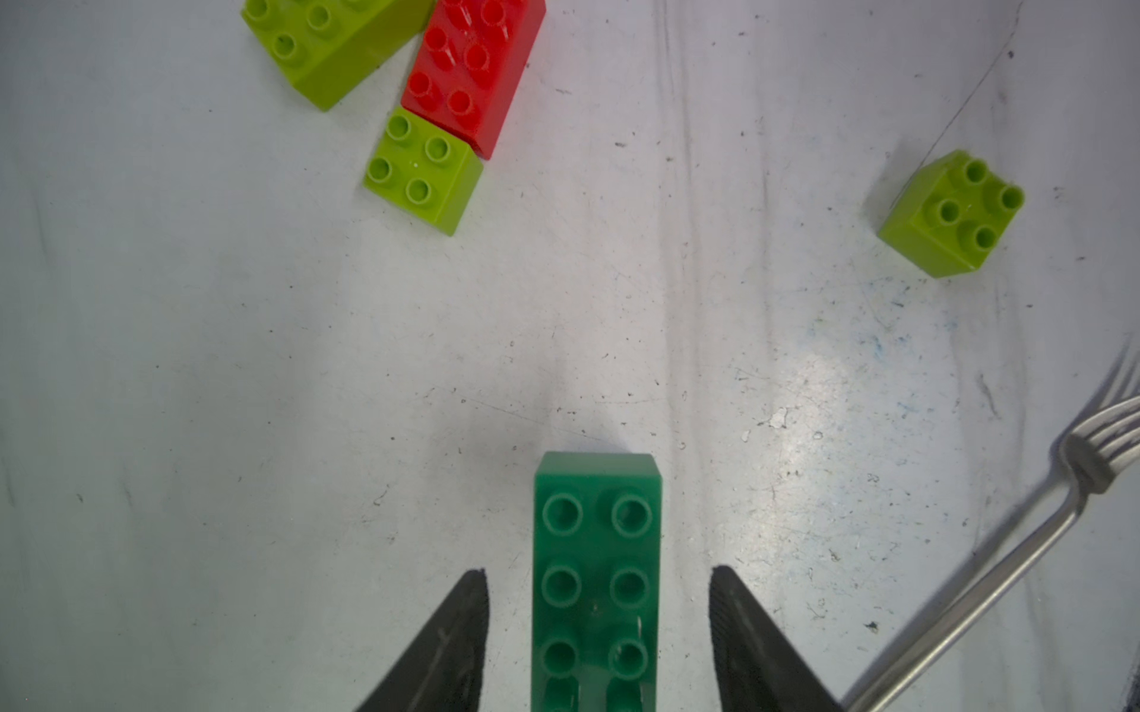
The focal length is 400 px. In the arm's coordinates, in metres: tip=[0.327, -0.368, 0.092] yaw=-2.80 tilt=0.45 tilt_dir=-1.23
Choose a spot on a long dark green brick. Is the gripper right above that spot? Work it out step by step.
Long dark green brick: pixel (595, 555)
Going straight down, the gripper lands at: (590, 583)
Error right in the image ≈ 0.001 m
Error up in the image ≈ 0.008 m
Image right, in the arm's axes = (cos(yaw), sin(yaw)) = (cos(-2.80), sin(-2.80)) = (-0.942, -0.335)
Image up, in the arm's axes = (-sin(yaw), cos(yaw)) = (0.335, -0.942)
Move = error right × image right + error up × image up = 0.001 × (-0.942, -0.335) + 0.008 × (0.335, -0.942) = (0.002, -0.008) m
New position = tip + move = (0.327, -0.368) + (0.002, -0.008) = (0.329, -0.376) m
Distance to move = √(0.002² + (-0.008)²) = 0.008 m
Lined up (within 0.02 m)? 0.008 < 0.02, so yes
